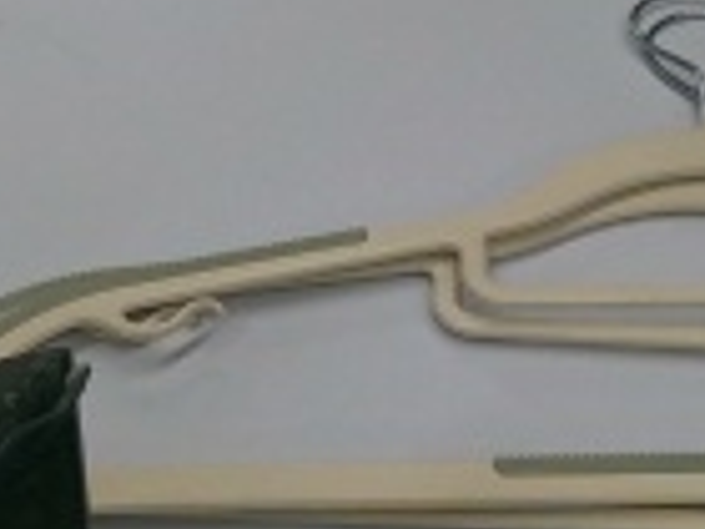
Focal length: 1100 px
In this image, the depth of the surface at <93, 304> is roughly 278 millimetres.
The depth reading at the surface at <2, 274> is 293 millimetres.
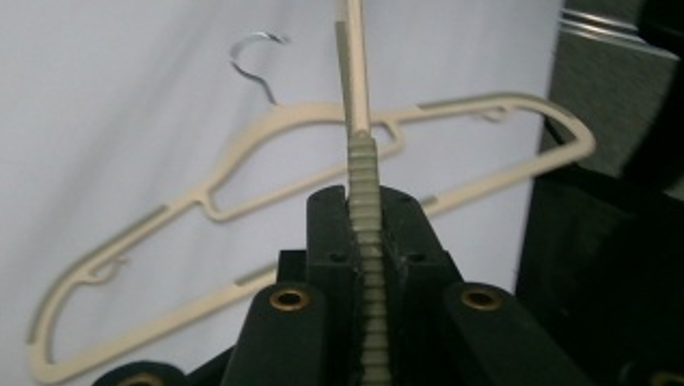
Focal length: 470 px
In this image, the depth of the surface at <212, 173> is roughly 334 millimetres.
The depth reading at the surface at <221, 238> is 315 millimetres.
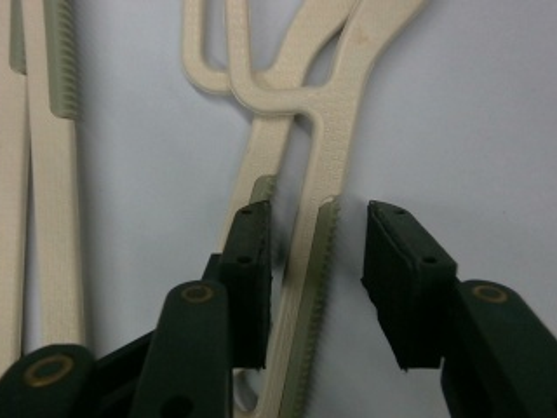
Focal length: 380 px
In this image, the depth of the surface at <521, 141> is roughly 105 millimetres.
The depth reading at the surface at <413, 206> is 108 millimetres.
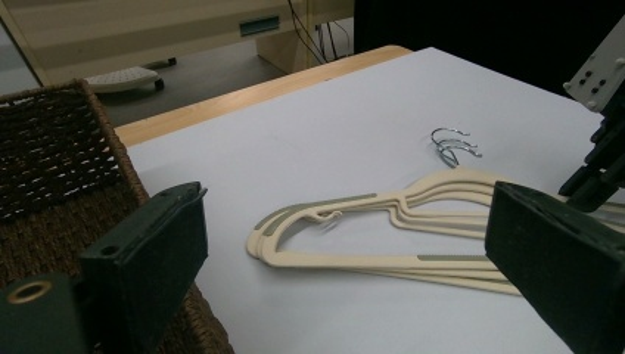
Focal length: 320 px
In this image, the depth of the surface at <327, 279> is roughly 275 millimetres.
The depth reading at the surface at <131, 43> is 1257 millimetres.
